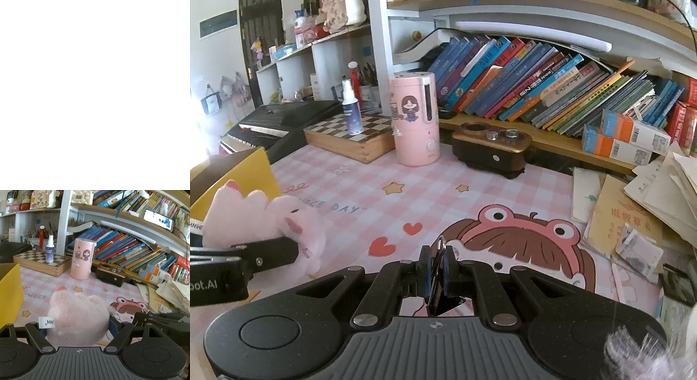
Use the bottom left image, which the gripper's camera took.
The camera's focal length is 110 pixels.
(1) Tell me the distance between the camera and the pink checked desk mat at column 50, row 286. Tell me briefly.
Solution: Approximately 0.378 m.
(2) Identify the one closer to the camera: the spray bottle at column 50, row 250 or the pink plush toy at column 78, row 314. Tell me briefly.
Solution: The pink plush toy is in front.
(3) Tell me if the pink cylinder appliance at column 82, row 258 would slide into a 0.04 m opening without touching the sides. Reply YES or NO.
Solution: NO
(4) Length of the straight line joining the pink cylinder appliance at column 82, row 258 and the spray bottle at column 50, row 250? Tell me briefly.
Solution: It's about 0.137 m.
